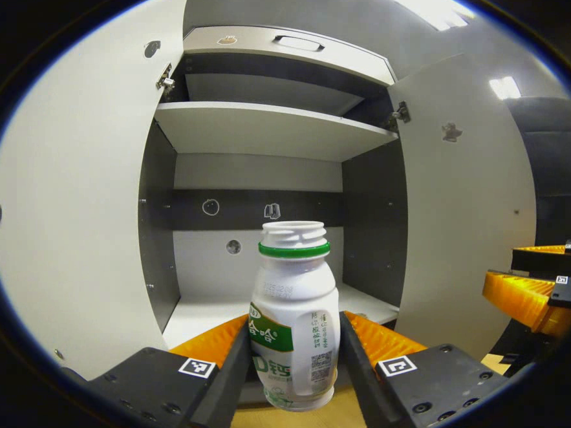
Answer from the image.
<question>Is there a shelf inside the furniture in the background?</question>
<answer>Yes, there is a shelf.</answer>
<question>Is the white bottle located at <294, 317> in excess of 6 inches from the lens? Reply YES or NO.</question>
<answer>NO</answer>
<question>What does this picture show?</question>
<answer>A gripper with orange and black parts holds a white plastic bottle in front of a cabinet with its doors open.</answer>
<question>Depth estimate for the open cabinet located at <264, 130>, please. Report lengths in inches. Roughly is fine.</question>
<answer>16</answer>
<question>Work out how far pixel <218, 310> is from the camera's viewpoint. Report lengths in inches. Roughly is fine.</question>
<answer>17</answer>
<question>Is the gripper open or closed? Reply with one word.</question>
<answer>Closed</answer>
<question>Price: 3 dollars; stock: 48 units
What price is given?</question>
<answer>The price given is 3 dollars.</answer>
